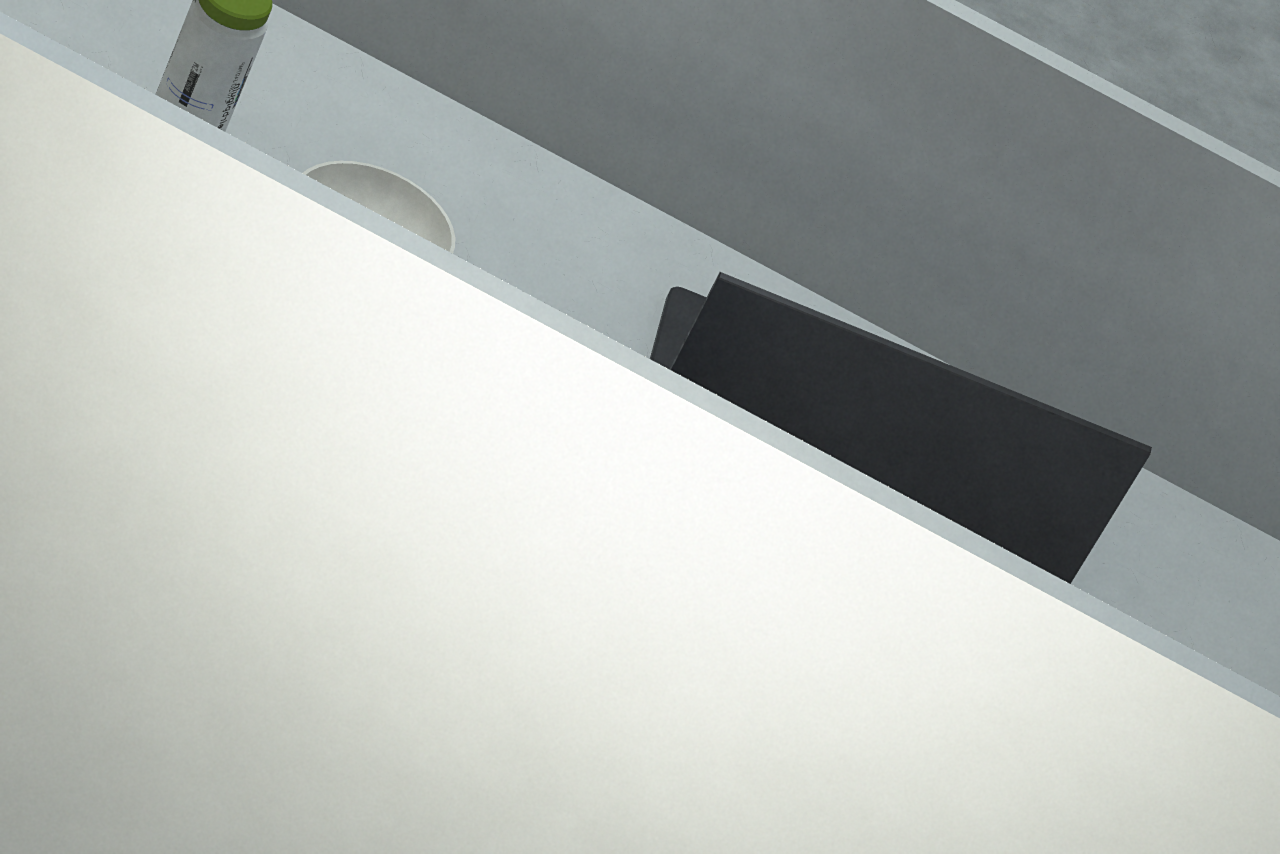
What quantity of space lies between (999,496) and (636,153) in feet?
1.92

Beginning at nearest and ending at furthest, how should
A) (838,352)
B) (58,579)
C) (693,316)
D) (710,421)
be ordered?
(710,421) → (58,579) → (838,352) → (693,316)

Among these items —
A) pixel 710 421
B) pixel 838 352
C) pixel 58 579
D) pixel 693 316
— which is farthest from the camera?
pixel 693 316

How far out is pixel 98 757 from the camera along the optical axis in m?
3.72

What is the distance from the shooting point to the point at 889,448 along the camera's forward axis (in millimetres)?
4148

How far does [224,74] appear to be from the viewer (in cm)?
426.5

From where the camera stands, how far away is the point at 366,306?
3452 mm

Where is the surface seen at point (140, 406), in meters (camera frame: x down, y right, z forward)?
(-0.013, -0.320, 3.553)

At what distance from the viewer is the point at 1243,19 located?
6.56 m

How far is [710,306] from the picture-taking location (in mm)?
4086

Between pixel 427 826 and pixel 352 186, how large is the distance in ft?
2.63

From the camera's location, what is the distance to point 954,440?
4.13 metres

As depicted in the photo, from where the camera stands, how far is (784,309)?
4073 millimetres

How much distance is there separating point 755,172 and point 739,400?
0.46m

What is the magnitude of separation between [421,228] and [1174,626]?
663mm

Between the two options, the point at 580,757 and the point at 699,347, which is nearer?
the point at 580,757

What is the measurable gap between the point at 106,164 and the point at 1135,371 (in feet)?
4.33

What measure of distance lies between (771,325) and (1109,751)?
2.377ft

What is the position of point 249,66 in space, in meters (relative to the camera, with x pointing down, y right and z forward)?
(-0.278, -0.301, 4.277)

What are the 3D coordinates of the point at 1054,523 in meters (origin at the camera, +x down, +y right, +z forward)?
(0.072, 0.311, 4.166)

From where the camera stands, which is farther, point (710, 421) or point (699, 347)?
point (699, 347)

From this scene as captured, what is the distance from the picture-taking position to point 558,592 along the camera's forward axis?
3522 millimetres
